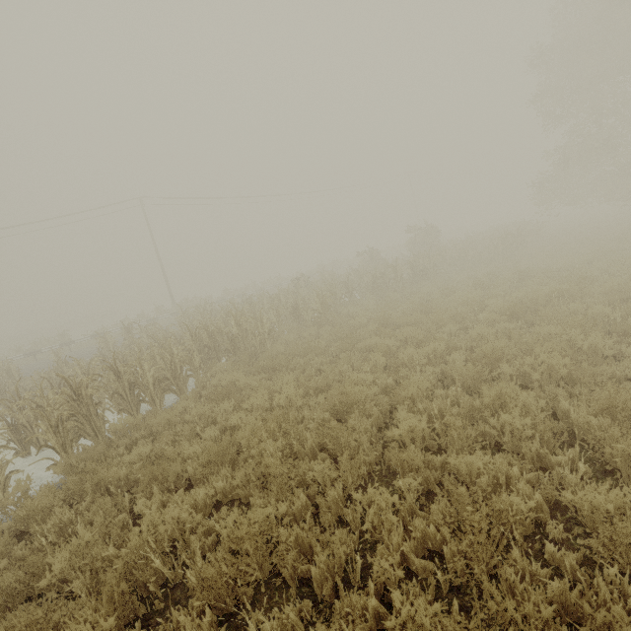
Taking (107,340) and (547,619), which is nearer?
(547,619)

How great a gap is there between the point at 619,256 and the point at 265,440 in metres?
14.8

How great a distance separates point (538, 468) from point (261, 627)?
3489 mm

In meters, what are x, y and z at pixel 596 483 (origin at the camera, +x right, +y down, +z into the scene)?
(3.16, 1.89, 3.55)

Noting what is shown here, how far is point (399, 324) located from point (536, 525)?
7817mm

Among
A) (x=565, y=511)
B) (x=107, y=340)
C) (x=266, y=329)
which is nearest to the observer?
(x=565, y=511)

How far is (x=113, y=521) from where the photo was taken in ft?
14.5

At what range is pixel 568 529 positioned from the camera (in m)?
3.13

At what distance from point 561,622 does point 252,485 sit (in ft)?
11.5

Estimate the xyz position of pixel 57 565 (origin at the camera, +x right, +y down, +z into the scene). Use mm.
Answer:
(-2780, 2695, 3402)

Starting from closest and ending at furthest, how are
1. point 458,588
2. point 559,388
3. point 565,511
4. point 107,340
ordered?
point 458,588 < point 565,511 < point 559,388 < point 107,340

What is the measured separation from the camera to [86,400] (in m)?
7.25

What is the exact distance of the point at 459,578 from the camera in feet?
9.63

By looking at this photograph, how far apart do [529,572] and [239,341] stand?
31.2 feet

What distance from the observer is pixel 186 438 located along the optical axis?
6402 millimetres

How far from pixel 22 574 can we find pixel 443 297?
1297cm

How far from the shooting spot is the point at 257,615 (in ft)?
9.77

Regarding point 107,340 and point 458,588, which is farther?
point 107,340

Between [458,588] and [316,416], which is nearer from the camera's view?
[458,588]

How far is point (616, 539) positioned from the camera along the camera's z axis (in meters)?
2.71

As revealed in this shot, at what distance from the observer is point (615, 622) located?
2.26m

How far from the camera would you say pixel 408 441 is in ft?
14.5

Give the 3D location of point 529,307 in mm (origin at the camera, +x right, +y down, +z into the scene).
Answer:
(6186, -242, 9102)
